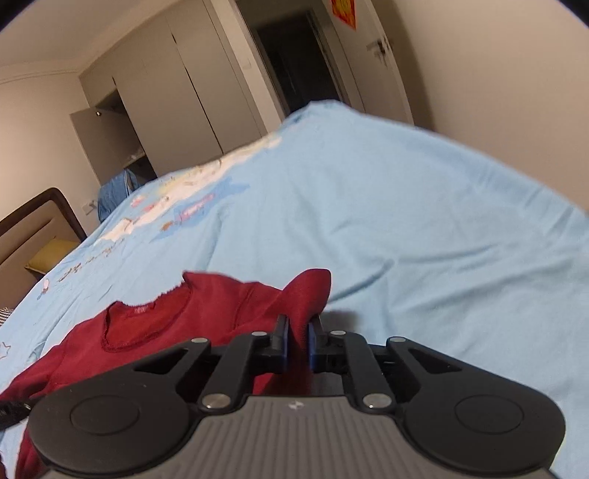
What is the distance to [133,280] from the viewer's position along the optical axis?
1.409ft

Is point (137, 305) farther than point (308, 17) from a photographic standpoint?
No

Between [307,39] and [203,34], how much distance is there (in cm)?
187.7

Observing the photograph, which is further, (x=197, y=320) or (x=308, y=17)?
(x=308, y=17)

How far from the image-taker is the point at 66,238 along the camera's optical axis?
1.594 m

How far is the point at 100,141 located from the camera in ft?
7.695

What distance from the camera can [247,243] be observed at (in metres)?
0.352

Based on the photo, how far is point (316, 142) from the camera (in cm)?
61.8

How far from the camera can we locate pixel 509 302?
0.419ft

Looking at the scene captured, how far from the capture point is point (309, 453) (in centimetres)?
4.1

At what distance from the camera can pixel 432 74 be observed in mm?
1596

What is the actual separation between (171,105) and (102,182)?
109.0 centimetres

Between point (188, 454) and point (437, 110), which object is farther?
point (437, 110)

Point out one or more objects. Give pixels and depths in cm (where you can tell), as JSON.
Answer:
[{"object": "shirt", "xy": [206, 313], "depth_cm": 24.0}, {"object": "blue bedsheet", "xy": [405, 228], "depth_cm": 23.6}, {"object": "headboard", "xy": [32, 228]}]

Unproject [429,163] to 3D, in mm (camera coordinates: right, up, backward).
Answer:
(176, 101, -317)

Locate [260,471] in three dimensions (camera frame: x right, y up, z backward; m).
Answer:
(-0.006, -0.042, -0.037)

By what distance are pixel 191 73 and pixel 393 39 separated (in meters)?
1.903

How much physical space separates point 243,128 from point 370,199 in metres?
2.484
